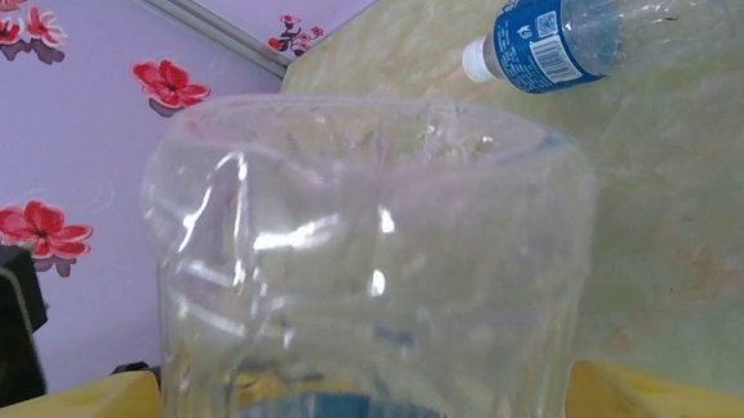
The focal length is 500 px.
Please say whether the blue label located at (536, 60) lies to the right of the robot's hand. Yes.
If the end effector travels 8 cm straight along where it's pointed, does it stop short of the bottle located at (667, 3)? Yes.
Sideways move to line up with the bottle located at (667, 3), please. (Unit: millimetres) 144 mm right or so.
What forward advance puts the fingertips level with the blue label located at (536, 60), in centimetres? 22.5 cm along the approach axis.
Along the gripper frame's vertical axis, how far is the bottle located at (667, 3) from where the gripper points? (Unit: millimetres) Go 57 mm up.
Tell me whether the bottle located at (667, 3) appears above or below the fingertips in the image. The bottle located at (667, 3) appears above the fingertips in the image.
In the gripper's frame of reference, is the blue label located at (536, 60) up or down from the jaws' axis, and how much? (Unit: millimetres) Shift 22 mm up.
